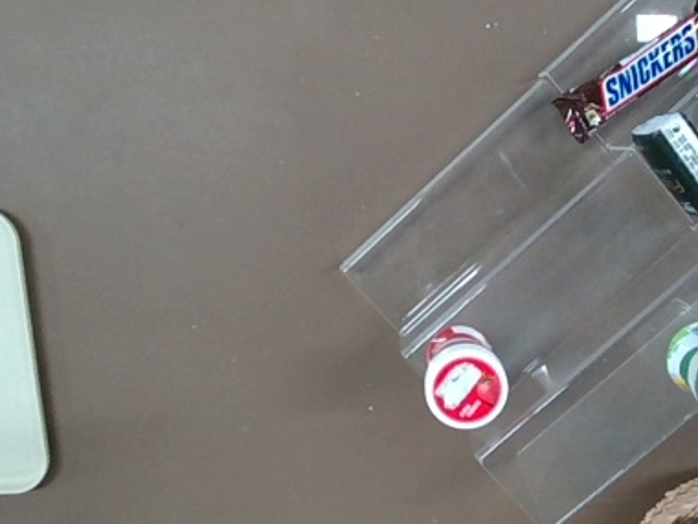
In camera coordinates, the spot at [101, 330] has a depth of 66 cm.
The distance from the camera to the spot at [691, 149] comes out to 42 cm.
In camera coordinates, the spot at [188, 22] has a depth of 62 cm.
The spot at [656, 221] lies at roughly 60 cm from the camera.
The distance between the lens and the spot at [270, 456] is 66 cm.
A string stretched from the spot at [101, 330] to the spot at [188, 22] would measure 27 cm.
The camera is separated from the spot at [225, 56] by 62 cm.
The distance from the camera to the spot at [487, 436] is 61 cm.
